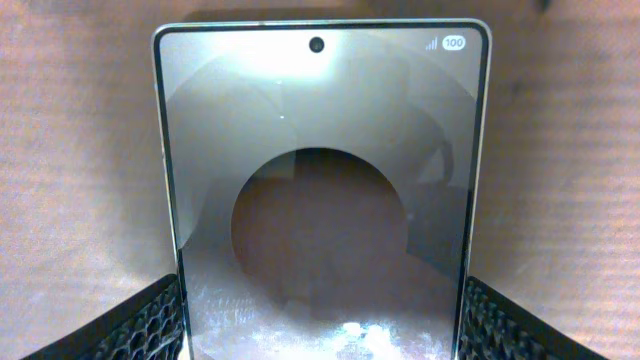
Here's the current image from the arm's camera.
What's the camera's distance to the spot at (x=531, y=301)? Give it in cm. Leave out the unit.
9.7

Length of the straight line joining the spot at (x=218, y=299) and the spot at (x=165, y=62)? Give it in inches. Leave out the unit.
2.7

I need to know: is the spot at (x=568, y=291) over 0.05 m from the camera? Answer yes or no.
yes

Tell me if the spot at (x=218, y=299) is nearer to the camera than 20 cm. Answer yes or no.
yes

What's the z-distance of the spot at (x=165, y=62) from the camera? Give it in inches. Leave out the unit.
3.2

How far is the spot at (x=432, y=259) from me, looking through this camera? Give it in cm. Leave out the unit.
9.3

